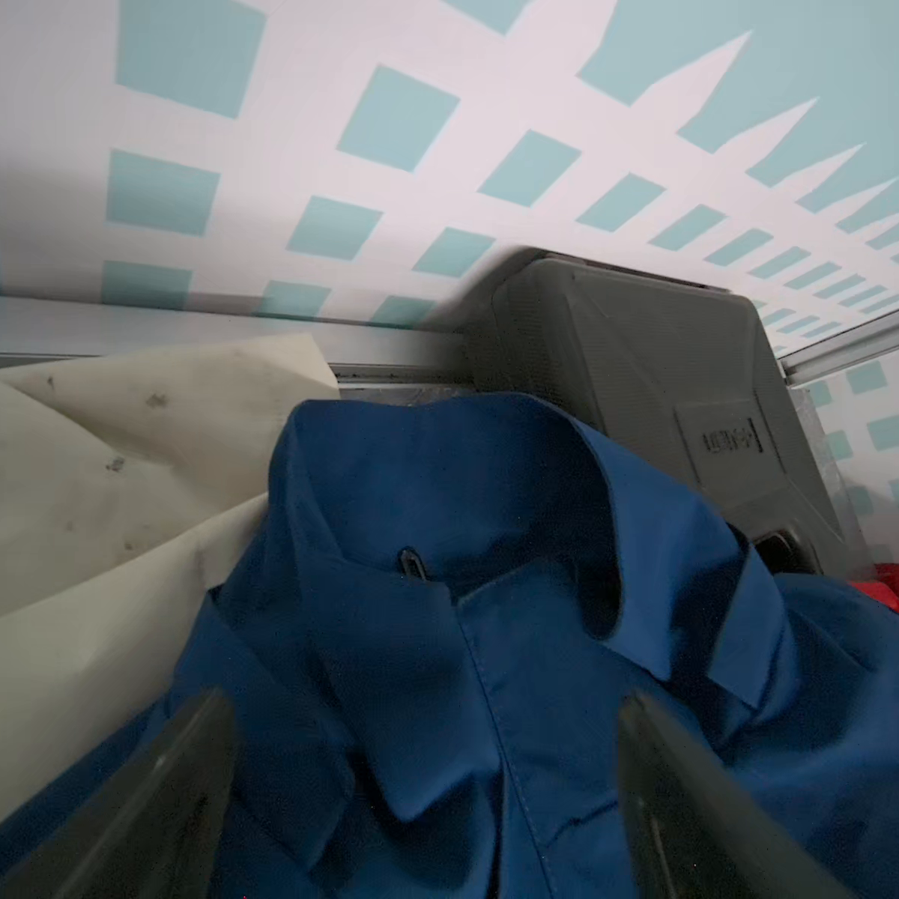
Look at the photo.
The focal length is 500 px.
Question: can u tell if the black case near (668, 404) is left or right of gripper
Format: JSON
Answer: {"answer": "right"}

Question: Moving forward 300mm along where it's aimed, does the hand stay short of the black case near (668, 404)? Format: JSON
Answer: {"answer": false}

